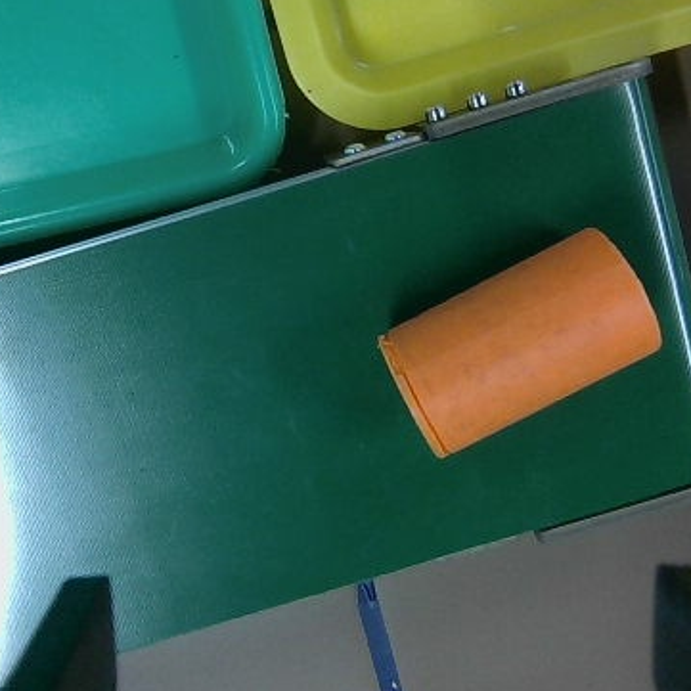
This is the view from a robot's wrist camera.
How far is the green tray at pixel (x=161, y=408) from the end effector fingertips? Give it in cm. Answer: 16.9 cm.
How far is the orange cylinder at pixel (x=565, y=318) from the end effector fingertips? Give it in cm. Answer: 15.3 cm.
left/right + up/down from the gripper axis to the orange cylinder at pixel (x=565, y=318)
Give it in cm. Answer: 7.0 cm right, 2.7 cm up.
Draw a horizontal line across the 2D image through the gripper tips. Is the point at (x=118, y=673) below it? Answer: Yes.
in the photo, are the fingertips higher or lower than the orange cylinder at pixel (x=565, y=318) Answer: Lower.
